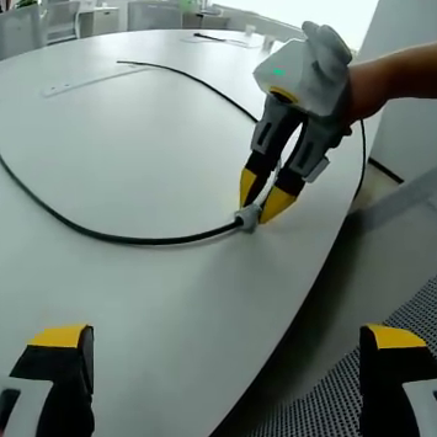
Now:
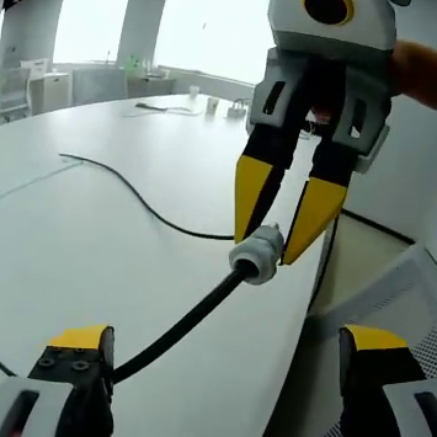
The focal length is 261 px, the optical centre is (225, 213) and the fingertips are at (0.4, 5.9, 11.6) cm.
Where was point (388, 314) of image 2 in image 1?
[424, 210]
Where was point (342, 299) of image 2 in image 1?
[383, 196]
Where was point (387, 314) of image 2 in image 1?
[423, 209]
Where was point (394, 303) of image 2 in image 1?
[430, 199]
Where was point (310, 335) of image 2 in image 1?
[352, 228]
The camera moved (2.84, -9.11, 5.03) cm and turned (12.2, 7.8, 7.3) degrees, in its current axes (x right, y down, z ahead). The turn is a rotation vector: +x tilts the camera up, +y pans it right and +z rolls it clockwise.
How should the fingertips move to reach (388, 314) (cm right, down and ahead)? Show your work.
Same point in image 1: (424, 210)
Lens distortion: too large to triangulate
Depth ≈ 24.1 cm
Right of the camera ≈ 18.6 cm
Down from the camera ≈ 11.6 cm
Offset = (right, down, depth) - fingertips = (18.6, 11.6, 24.1) - (0.4, 5.9, 11.6) = (18.2, 5.7, 12.5) cm
Between the fingers? no
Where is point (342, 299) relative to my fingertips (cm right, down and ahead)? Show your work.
Same point in image 1: (383, 196)
Lens distortion: too large to triangulate
Depth ≈ 31.1 cm
Right of the camera ≈ 15.6 cm
Down from the camera ≈ 11.6 cm
Offset = (right, down, depth) - fingertips = (15.6, 11.6, 31.1) - (0.4, 5.9, 11.6) = (15.2, 5.7, 19.5) cm
Between the fingers? no
